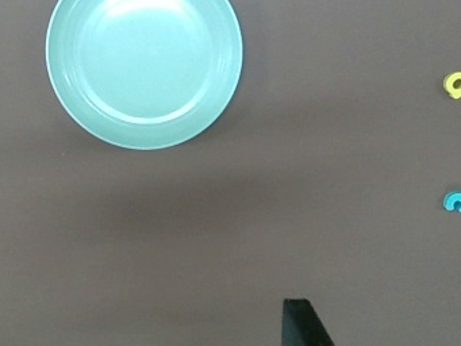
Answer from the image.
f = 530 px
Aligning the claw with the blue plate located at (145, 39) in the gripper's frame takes 0.8 cm to the left and 10.4 cm up.
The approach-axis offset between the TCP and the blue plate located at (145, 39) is 38.6 cm.
